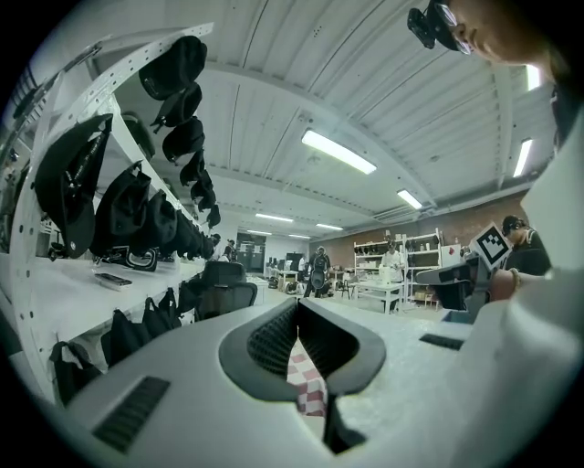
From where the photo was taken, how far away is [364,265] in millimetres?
4522

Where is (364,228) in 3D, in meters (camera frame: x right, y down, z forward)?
(2.653, -0.084, 4.862)

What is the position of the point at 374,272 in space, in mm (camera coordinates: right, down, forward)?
(2706, 1404, 4152)

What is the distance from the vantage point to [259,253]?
5.024 meters

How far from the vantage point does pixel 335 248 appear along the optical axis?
565.8 cm

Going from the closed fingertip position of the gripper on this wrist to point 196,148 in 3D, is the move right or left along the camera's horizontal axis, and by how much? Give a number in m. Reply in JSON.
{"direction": "left", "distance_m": 0.458}

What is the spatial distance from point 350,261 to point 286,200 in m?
3.351

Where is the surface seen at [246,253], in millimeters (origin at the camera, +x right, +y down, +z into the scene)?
(-1730, 822, 4844)

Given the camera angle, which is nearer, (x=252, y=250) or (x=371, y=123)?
(x=371, y=123)

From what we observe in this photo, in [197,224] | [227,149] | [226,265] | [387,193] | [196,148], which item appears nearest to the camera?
[196,148]

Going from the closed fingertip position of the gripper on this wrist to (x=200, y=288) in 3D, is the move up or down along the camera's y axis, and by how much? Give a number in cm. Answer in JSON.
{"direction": "down", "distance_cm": 35.6}

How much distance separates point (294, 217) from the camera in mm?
4824

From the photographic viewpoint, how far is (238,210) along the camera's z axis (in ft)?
14.351

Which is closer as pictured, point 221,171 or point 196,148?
point 196,148

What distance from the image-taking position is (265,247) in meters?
5.019

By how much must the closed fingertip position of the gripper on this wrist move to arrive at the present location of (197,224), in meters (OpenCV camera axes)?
(-0.844, -0.112, 0.939)

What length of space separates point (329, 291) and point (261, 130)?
16.219 feet

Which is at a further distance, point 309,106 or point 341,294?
point 341,294

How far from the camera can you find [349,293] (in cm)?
430.1

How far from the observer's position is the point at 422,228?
314.6cm

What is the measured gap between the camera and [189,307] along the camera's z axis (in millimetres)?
716

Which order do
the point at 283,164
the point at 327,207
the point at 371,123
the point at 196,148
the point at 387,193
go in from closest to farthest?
the point at 196,148
the point at 371,123
the point at 283,164
the point at 387,193
the point at 327,207

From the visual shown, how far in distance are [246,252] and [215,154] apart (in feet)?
11.595

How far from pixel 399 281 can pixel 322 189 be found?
2.724m

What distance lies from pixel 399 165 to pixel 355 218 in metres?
3.184

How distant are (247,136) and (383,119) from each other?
1889 mm

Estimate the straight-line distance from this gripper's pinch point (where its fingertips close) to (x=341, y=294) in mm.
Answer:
5007
